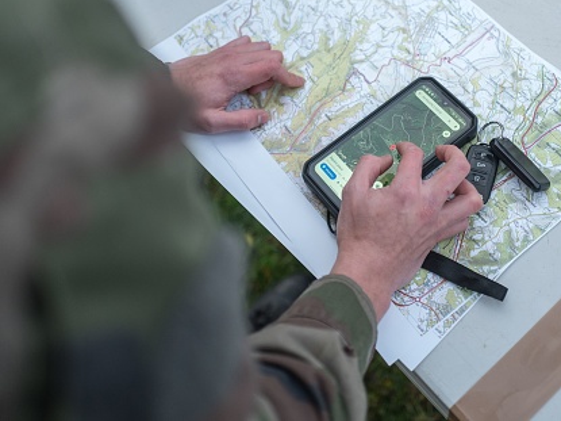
Q: What width must the gripper clear to close on the black strap at 449,270?
A: 1.9 cm
Q: Along the viewing direction, how far away is the car key fob at 519,164?
A: 86.5 cm
Q: How long is the black strap at 449,270?
A: 18.0 cm
